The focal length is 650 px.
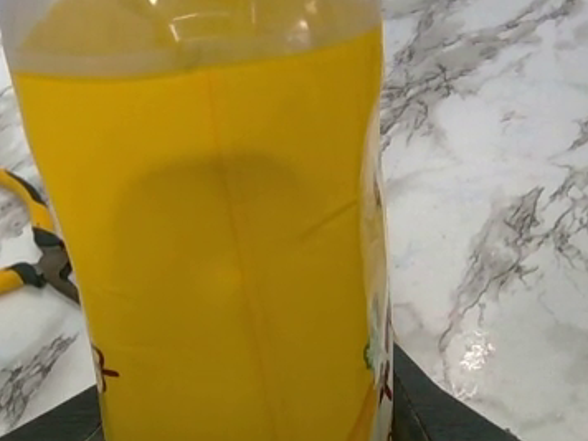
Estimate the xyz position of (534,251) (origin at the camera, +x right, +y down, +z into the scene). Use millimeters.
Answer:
(147, 19, 391)

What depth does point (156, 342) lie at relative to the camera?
7.6 cm

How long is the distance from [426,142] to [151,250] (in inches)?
15.87

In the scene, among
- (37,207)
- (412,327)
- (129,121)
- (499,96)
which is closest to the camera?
(129,121)

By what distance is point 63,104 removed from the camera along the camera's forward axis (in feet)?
0.23

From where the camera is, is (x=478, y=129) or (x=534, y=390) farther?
(x=478, y=129)

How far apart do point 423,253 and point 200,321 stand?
33.8 cm

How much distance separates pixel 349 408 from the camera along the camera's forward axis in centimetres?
8.3

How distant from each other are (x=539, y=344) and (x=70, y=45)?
336 mm

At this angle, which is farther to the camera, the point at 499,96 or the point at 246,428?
the point at 499,96

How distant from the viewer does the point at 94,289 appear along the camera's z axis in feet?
0.25

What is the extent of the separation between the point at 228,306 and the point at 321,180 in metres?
0.02

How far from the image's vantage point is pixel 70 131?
0.231 feet

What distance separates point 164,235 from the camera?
0.07 metres

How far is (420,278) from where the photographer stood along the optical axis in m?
0.39

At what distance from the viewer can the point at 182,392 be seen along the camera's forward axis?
0.08m

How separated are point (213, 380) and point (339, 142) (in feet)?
0.10

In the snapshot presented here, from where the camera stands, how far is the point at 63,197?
7.3 centimetres

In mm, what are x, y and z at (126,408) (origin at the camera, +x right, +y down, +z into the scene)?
(-21, 24, 80)

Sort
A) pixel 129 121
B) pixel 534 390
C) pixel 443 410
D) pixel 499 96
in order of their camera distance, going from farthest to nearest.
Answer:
pixel 499 96
pixel 534 390
pixel 443 410
pixel 129 121

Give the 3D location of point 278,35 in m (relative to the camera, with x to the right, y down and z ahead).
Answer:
(-0.002, -0.020, 0.071)

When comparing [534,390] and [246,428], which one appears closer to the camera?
[246,428]
